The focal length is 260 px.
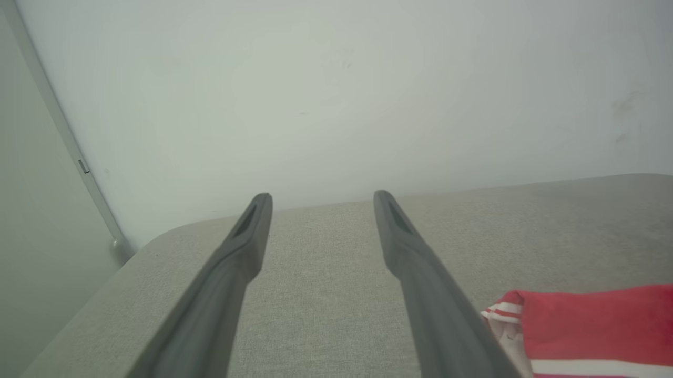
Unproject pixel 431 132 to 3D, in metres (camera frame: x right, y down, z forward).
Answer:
(0.236, -0.116, 0.638)

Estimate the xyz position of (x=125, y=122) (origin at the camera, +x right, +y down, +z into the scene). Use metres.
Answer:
(-0.494, -0.133, 0.591)

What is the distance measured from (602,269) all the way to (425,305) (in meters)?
0.360

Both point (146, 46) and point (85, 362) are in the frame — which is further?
point (146, 46)

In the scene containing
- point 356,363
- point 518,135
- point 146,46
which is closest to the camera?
point 356,363

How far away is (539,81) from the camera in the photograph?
605mm

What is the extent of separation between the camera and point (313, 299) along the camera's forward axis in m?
0.284

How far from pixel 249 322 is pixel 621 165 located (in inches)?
40.77

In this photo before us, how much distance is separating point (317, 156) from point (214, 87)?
0.922ft

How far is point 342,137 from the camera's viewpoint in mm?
631

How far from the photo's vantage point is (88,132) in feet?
1.949

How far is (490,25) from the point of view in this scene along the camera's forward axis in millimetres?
554

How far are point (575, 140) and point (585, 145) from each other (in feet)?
0.125

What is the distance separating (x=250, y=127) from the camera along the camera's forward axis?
61.3 cm

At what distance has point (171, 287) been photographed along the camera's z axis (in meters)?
0.332

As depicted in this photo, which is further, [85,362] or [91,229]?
[91,229]

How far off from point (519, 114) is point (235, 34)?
69.1 centimetres

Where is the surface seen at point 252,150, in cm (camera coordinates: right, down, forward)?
(-20.7, -7.0, 63.5)

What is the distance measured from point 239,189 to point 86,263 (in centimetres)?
40.3

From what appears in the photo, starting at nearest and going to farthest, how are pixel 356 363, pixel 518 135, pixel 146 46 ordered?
pixel 356 363 → pixel 146 46 → pixel 518 135

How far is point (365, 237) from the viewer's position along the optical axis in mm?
383

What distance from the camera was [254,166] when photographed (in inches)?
25.64

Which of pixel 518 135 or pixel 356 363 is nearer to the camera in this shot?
pixel 356 363
